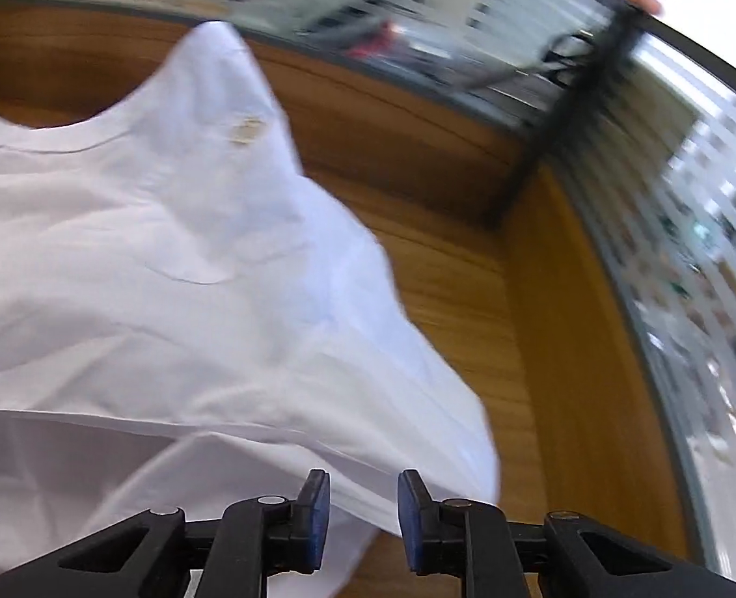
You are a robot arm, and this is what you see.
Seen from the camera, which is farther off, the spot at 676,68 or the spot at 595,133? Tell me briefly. The spot at 595,133, I'd say.
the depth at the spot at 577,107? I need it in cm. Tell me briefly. Around 50.1 cm.
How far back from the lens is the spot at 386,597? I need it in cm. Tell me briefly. 24.4 cm or so.
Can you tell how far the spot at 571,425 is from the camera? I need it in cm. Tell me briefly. About 38.7 cm.
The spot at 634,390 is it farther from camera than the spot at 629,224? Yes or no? No.
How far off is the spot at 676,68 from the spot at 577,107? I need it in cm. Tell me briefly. ~14.0 cm
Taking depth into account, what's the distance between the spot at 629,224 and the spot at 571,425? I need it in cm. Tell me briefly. Just about 19.3 cm.
